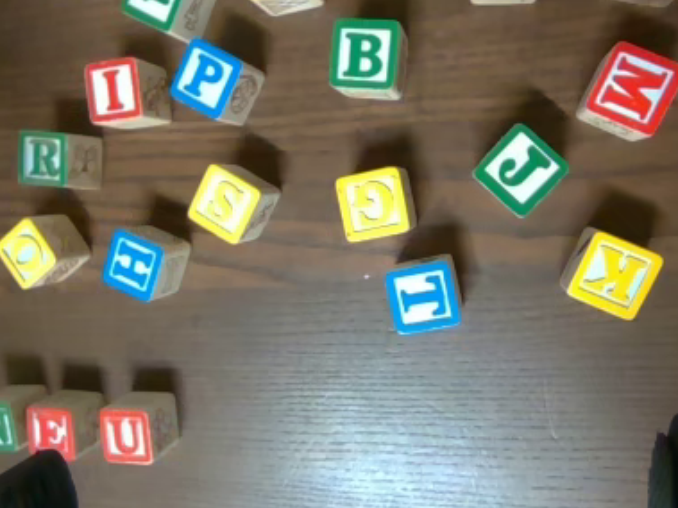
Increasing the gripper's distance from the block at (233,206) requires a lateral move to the right.
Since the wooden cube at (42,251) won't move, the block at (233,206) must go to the left in the image to meet it.
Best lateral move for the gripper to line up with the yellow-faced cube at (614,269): right.
